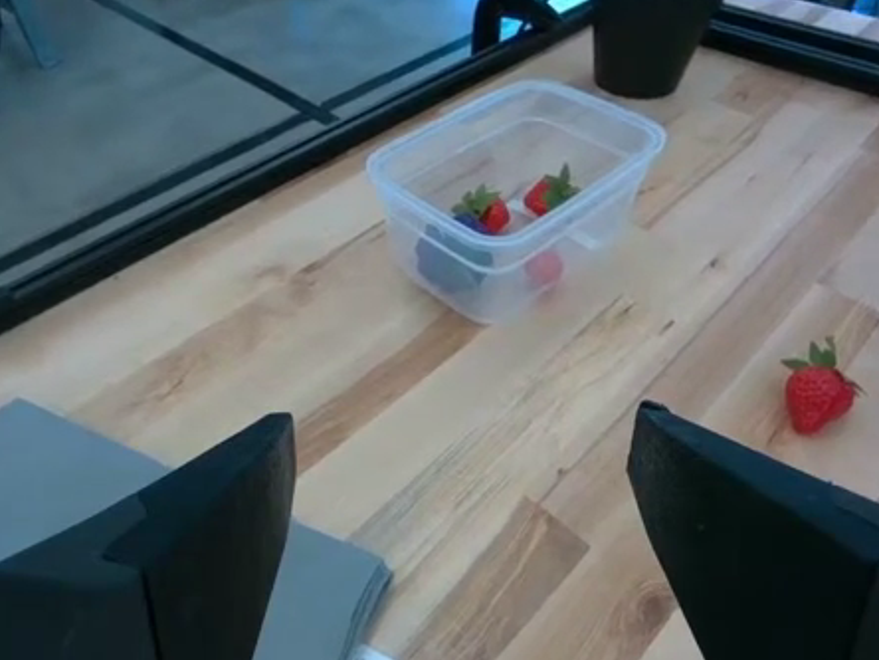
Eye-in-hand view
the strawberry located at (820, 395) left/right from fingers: 21.4 centimeters to the right
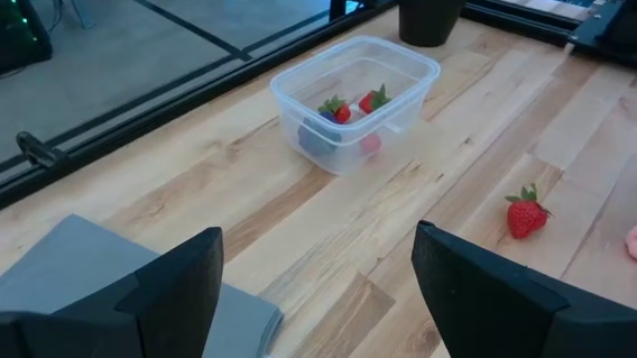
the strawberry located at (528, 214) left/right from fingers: 21.9 centimeters to the right
